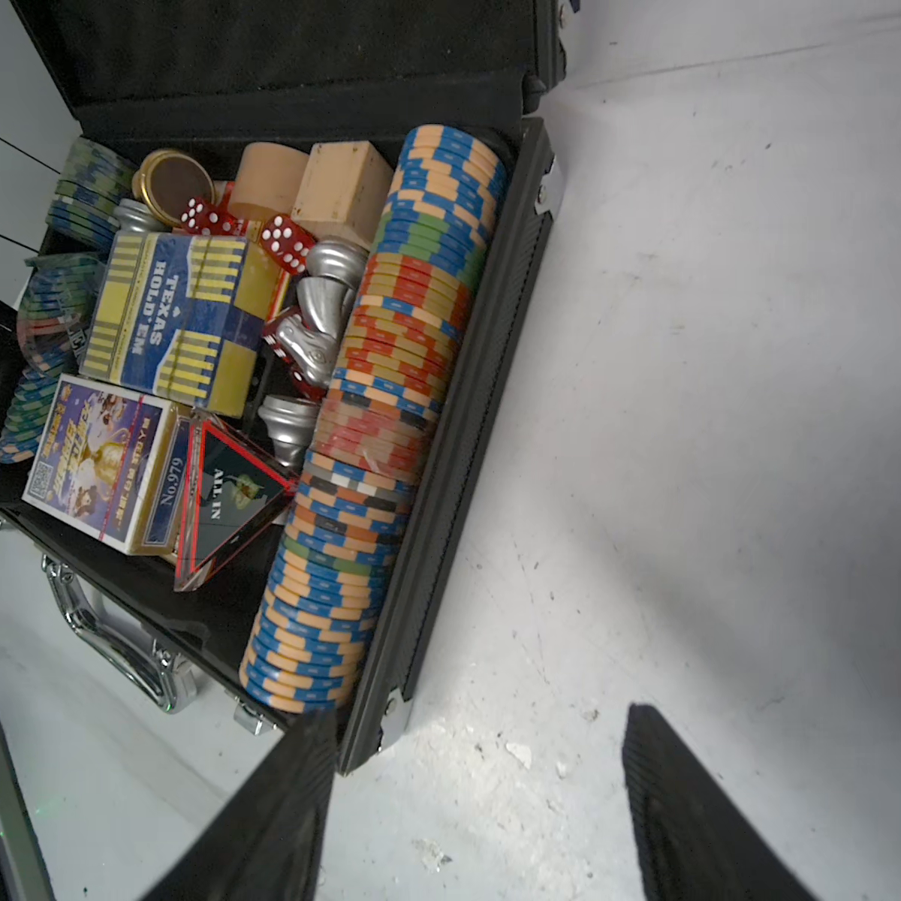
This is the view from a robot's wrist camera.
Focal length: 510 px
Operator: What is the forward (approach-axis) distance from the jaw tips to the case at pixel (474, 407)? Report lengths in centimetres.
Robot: 9.4 centimetres
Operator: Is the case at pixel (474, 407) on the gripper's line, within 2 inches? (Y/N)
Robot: Y
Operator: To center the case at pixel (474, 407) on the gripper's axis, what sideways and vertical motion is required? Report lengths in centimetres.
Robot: left by 0.4 centimetres / up by 2.6 centimetres
